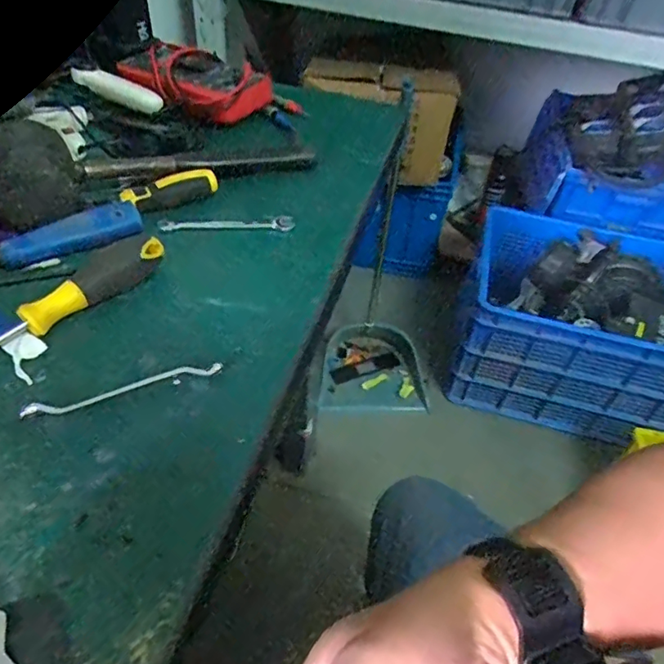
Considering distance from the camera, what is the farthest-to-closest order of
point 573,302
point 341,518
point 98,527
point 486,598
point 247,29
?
1. point 247,29
2. point 573,302
3. point 341,518
4. point 98,527
5. point 486,598

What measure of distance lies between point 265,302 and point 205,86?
32.4 centimetres

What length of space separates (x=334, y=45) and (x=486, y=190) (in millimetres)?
689

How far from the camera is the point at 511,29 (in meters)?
1.445

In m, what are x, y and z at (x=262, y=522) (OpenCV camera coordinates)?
(-0.144, 0.392, 1.060)

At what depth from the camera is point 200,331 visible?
1.241 ft

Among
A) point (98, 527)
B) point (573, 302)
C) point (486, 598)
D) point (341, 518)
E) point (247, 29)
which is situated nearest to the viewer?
point (486, 598)

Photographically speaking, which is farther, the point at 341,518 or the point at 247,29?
the point at 247,29

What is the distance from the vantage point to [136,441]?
312mm

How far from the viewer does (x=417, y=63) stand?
135.9 cm

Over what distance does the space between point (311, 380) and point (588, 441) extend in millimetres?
725

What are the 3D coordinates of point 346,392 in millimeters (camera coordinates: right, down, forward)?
(37, 156, 1342)

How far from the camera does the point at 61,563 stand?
0.852 ft

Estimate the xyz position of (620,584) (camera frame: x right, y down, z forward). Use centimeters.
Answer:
(14.1, 12.3, 25.2)

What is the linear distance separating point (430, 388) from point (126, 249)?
106.4 cm

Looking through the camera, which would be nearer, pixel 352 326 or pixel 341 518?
pixel 341 518

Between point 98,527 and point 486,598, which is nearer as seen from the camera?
point 486,598

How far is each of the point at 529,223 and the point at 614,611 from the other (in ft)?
4.070

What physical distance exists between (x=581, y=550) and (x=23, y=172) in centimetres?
47.1

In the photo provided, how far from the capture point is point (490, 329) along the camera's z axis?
1187 millimetres

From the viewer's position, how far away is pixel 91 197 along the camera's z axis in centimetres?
43.2

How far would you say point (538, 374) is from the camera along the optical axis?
4.069ft

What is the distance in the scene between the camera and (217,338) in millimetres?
373
